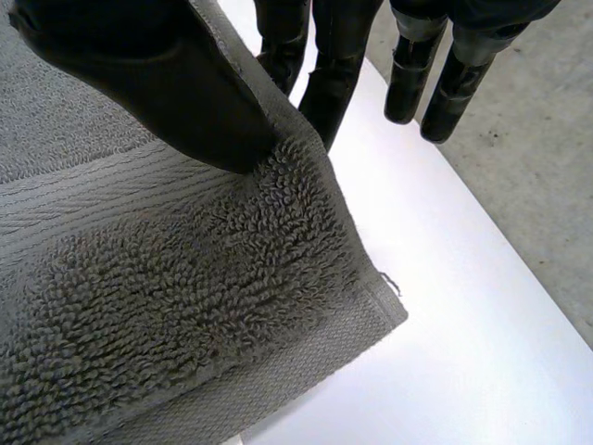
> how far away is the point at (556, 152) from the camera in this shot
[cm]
Maybe 49.3 cm.
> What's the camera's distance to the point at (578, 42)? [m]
Around 0.463 m.
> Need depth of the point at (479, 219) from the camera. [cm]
I'd estimate 53.9 cm.
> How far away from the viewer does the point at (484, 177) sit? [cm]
Roughly 56.1 cm.
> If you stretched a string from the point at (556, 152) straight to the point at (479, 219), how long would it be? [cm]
Close to 13.1 cm.
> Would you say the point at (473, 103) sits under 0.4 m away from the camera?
no
